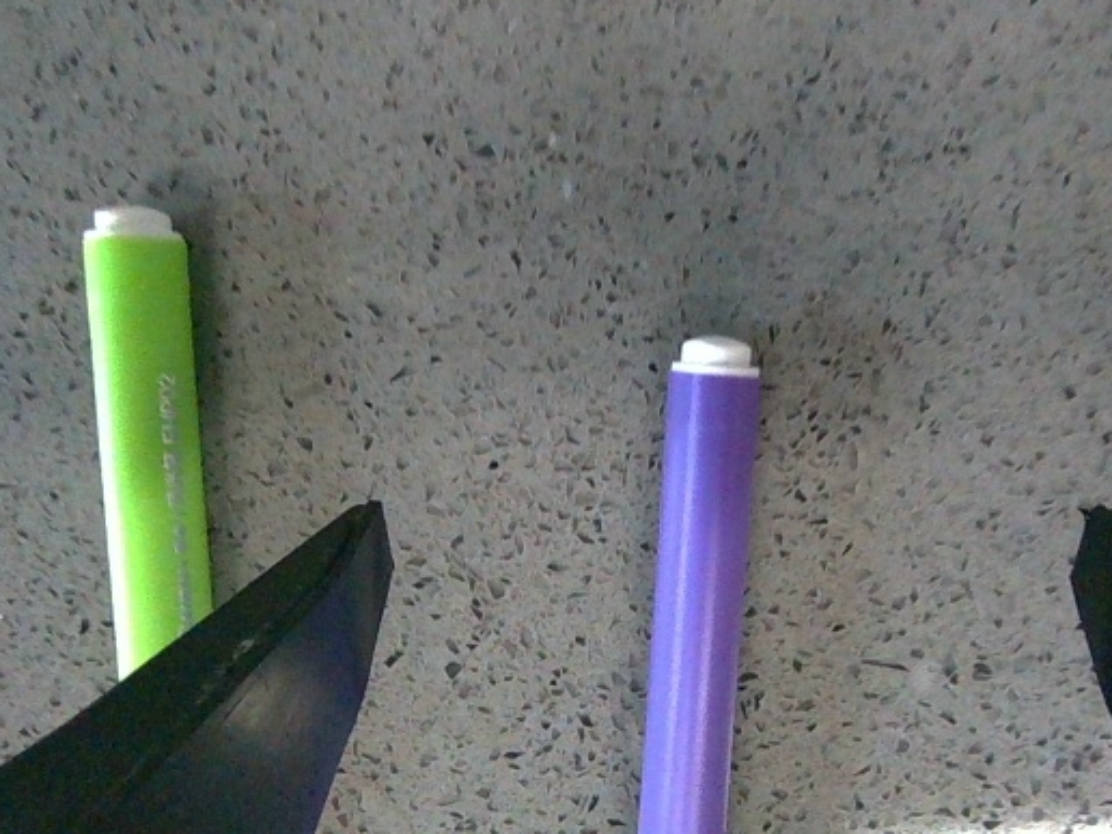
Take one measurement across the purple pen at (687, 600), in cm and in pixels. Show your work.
True span ≈ 1.4 cm
Edge pixels: (656, 598), (742, 604)
Span in the image = √((742 - 656)² + (604 - 598)²) = 86 px
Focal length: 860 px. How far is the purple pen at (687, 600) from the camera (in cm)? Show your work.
Distance = focal length · true span / span in the image = 860 · 1.4 / 86 = 14.0 cm
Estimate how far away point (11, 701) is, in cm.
15.6
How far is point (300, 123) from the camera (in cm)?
15.3
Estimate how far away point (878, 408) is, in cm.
15.0
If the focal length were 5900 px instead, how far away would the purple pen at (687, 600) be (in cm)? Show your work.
Distance = focal length · true span / span in the image = 5900 · 1.4 / 86 = 96.0 cm
